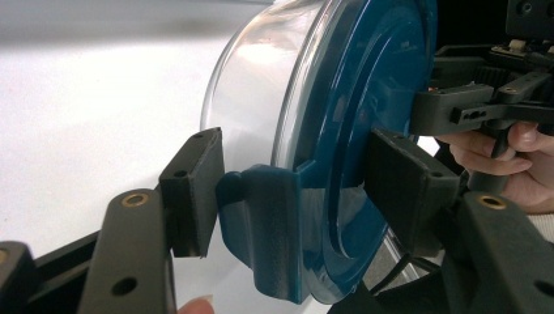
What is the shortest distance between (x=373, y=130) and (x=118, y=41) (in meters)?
0.190

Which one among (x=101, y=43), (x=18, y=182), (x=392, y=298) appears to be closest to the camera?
(x=18, y=182)

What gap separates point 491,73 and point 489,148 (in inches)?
1.92

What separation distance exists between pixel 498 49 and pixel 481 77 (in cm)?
2.2

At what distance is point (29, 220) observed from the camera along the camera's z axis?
0.444 ft

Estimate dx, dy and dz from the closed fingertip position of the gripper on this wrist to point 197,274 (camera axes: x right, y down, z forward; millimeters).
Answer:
(-53, 76, 66)

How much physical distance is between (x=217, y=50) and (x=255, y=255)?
21.5 centimetres

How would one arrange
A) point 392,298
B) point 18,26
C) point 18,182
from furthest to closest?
point 392,298 → point 18,26 → point 18,182

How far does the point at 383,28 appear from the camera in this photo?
102 mm

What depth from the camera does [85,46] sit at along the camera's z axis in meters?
0.185

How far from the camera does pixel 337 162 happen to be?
9.7 cm

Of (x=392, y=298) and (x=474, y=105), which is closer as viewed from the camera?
(x=474, y=105)

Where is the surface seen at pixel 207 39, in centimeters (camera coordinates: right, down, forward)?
(-6.3, -10.6, 25.6)

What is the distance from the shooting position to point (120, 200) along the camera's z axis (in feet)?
0.239

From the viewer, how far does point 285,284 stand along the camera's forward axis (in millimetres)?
92

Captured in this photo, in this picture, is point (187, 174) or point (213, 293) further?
point (213, 293)

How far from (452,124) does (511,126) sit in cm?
4.6

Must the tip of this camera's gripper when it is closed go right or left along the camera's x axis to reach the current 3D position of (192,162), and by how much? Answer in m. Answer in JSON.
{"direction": "left", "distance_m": 0.030}

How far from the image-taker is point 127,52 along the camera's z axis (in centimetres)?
20.2

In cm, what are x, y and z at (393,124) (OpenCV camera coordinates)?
(5.6, -1.6, 13.7)

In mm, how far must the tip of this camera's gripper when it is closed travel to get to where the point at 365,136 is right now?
29

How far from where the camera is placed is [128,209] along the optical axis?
2.74 inches

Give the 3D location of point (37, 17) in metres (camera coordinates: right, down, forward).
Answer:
(-0.148, -0.086, 0.173)

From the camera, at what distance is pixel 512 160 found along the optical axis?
0.633ft

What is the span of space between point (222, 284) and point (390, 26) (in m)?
0.169

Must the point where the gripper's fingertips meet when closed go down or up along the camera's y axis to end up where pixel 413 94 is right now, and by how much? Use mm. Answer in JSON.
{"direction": "up", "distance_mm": 28}

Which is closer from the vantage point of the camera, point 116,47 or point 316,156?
point 316,156
